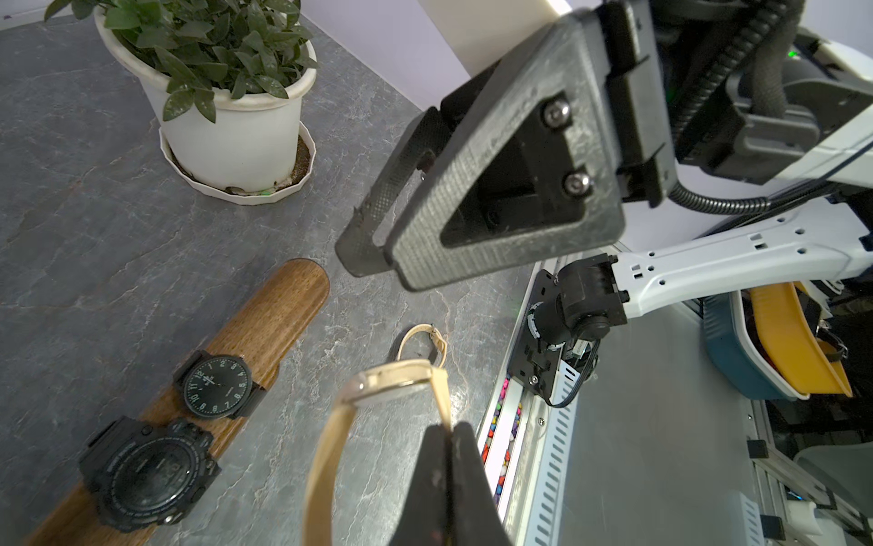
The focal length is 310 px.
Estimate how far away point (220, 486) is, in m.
0.259
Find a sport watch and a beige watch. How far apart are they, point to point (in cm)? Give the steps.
Sport watch: pixel (216, 387), depth ≈ 21.4 cm
Beige watch: pixel (371, 393), depth ≈ 8.8 cm
Difference across the image ≈ 14.3 cm
Depth difference = 21.4 - 8.8 = 12.6 cm
Straight-line distance = √(difference across the image² + depth difference²) = √(14.3² + 12.6²) = 19.1 cm
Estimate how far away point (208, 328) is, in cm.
30.5
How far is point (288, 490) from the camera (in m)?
0.276
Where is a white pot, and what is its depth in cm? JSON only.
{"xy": [241, 152], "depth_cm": 32.3}
